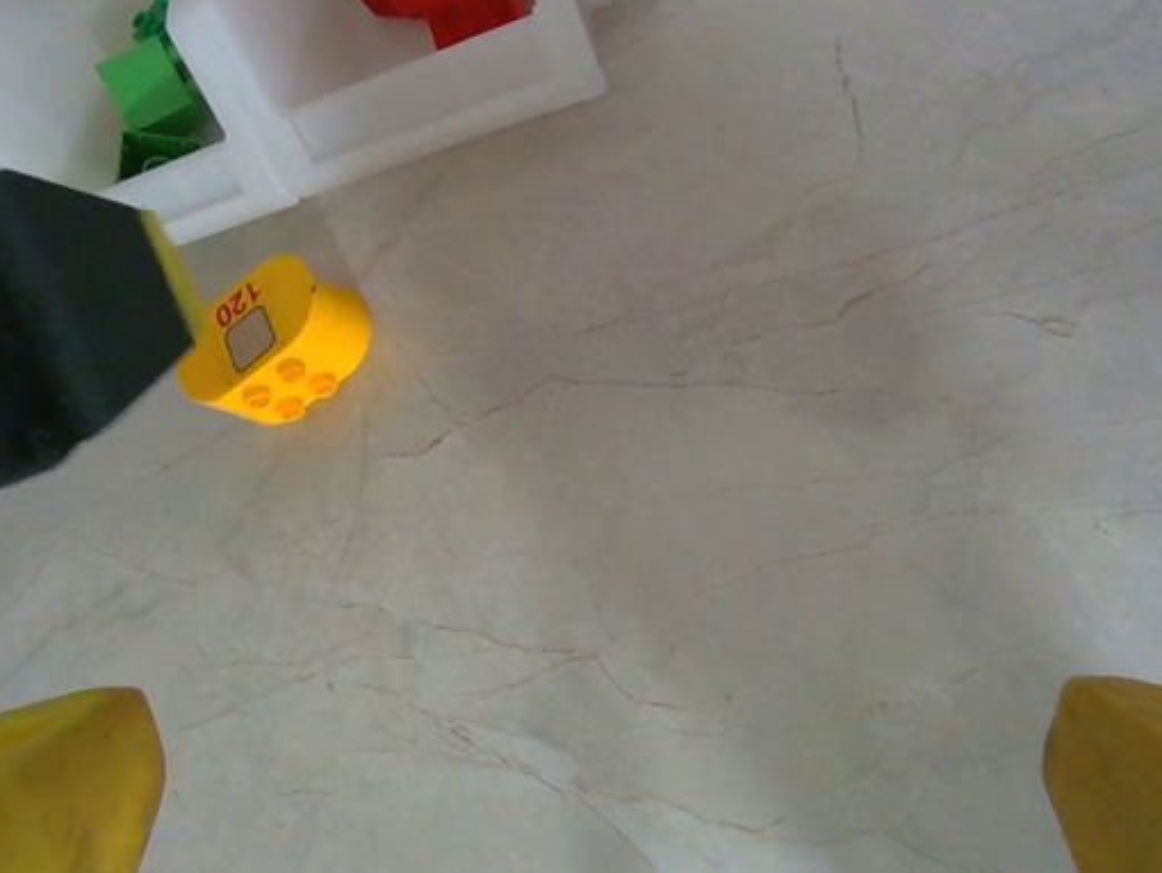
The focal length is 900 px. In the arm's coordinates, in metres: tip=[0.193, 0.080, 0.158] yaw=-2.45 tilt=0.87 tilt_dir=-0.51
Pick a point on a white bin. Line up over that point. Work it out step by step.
White bin: at (347, 94)
Where the gripper would land: (837, 713)
Error right in the picture ≈ -0.129 m
Error up in the picture ≈ 0.190 m
Picture right, in the arm's axes = (cos(yaw), sin(yaw)) = (cos(-2.45), sin(-2.45)) = (-0.770, -0.638)
Picture up, in the arm's axes = (-sin(yaw), cos(yaw)) = (0.638, -0.770)
Move = error right · picture right + error up · picture up = -0.129 · (-0.770, -0.638) + 0.190 · (0.638, -0.770) = (0.221, -0.064) m
Target = tip + move = (0.193, 0.080) + (0.221, -0.064) = (0.414, 0.016) m
Distance to move = √(0.221² + (-0.064)²) = 0.230 m
Lined up to begin with (within 0.02 m)? 0.230 ≥ 0.02, so no
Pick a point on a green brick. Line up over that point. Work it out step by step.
Green brick: at (144, 78)
Where the gripper would land: (837, 713)
Error right in the picture ≈ -0.247 m
Error up in the picture ≈ 0.245 m
Picture right, in the arm's axes = (cos(yaw), sin(yaw)) = (cos(-2.45), sin(-2.45)) = (-0.770, -0.638)
Picture up, in the arm's axes = (-sin(yaw), cos(yaw)) = (0.638, -0.770)
Move = error right · picture right + error up · picture up = -0.247 · (-0.770, -0.638) + 0.245 · (0.638, -0.770) = (0.347, -0.031) m
Target = tip + move = (0.193, 0.080) + (0.347, -0.031) = (0.540, 0.049) m
Distance to move = √(0.347² + (-0.031)²) = 0.348 m
Lined up to begin with (within 0.02 m)? 0.348 ≥ 0.02, so no
